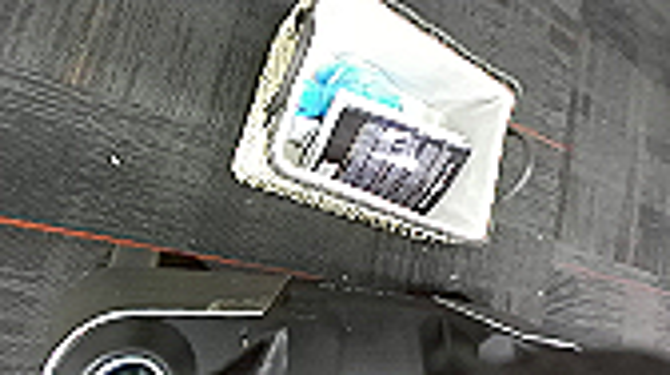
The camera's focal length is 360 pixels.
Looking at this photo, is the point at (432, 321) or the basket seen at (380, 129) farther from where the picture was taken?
basket seen at (380, 129)

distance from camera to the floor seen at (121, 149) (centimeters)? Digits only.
50.8

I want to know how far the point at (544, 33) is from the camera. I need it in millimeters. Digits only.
936

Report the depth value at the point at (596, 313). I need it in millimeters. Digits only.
983

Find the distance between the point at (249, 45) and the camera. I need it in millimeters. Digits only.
595

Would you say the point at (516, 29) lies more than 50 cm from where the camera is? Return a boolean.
True

